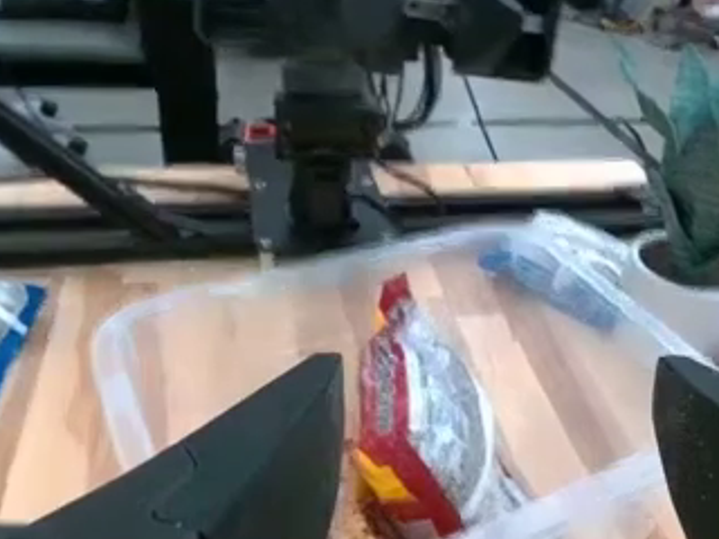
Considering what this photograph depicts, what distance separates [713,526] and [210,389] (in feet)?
1.47

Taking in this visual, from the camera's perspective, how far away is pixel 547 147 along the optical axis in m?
2.99

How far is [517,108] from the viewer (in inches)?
130.51

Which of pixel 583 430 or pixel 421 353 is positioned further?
pixel 583 430

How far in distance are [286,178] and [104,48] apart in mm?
375

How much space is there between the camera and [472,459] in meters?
0.35

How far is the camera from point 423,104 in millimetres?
1442

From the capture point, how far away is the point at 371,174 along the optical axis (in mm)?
811

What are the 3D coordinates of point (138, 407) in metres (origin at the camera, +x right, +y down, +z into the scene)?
(-0.090, 0.057, 0.311)

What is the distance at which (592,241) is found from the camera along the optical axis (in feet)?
2.10

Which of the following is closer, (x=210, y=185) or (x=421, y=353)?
(x=421, y=353)

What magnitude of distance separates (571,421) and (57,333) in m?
0.39

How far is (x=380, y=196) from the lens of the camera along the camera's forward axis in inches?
28.60

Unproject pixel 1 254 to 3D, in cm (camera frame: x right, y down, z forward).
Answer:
(-29.5, -1.2, 63.5)

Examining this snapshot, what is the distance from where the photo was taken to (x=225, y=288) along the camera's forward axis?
1.263 feet

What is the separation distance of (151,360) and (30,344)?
0.756 ft

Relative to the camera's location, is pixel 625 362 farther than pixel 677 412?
Yes

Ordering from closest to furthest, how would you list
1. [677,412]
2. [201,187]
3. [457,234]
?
[677,412] → [457,234] → [201,187]

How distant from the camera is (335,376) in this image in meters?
0.10

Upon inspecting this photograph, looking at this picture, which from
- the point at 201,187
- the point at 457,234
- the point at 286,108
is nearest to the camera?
the point at 457,234

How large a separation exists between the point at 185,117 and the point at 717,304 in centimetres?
73.8

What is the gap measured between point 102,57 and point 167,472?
98.0 centimetres

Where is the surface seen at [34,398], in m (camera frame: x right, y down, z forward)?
(-0.217, 0.087, 0.514)
